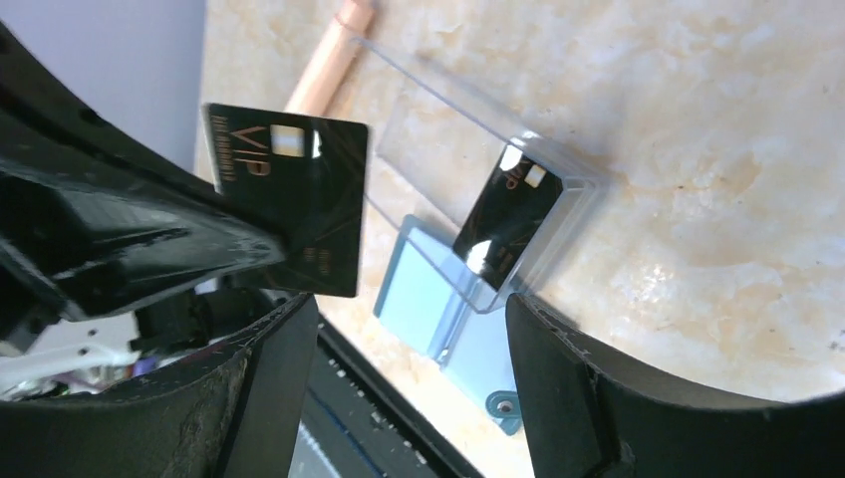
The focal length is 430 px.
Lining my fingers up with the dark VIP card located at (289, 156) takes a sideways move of 1.7 inches left.
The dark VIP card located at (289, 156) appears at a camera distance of 5.9 inches.
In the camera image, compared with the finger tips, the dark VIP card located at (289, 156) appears higher.
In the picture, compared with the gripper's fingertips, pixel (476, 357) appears lower.
